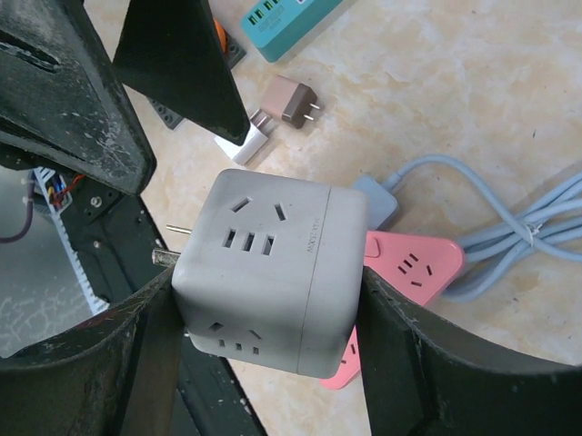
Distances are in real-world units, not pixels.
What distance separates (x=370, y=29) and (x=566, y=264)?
11.14 inches

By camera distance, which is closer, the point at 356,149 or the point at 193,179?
the point at 356,149

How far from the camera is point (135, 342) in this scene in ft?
0.291

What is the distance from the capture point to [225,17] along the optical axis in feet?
1.543

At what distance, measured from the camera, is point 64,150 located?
103 mm

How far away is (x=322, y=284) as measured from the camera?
11.4cm

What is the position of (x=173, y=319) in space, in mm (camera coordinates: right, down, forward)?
(-37, 32, 121)

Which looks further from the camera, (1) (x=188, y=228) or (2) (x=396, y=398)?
(1) (x=188, y=228)

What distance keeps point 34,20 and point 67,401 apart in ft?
0.278

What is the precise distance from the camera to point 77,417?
6.3 cm

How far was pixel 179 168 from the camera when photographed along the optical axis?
1.529 ft

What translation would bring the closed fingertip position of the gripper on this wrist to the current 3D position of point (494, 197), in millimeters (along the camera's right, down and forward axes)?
(163, -37, 156)

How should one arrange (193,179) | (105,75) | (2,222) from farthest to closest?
1. (2,222)
2. (193,179)
3. (105,75)

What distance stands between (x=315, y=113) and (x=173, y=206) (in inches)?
7.72

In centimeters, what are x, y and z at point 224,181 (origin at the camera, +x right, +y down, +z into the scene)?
(-2.4, -1.3, 14.1)

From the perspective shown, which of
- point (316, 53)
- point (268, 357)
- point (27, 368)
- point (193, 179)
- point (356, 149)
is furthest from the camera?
point (193, 179)

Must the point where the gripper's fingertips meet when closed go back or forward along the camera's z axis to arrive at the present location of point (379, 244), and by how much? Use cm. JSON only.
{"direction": "forward", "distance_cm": 15.6}

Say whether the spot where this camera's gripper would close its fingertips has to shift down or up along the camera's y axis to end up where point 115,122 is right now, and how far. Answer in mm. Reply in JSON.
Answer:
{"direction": "up", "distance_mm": 46}

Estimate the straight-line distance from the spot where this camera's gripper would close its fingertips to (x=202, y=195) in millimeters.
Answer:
319

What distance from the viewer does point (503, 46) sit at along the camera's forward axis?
0.356 metres

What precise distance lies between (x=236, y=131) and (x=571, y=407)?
17.2cm

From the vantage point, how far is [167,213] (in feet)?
1.519

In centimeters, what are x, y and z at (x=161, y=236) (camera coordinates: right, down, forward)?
(-15.5, 2.2, 46.6)

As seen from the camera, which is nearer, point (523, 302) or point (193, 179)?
point (523, 302)

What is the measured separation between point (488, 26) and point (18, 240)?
2.065ft

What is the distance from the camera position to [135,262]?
46.6 cm

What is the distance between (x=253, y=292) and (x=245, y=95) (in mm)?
372
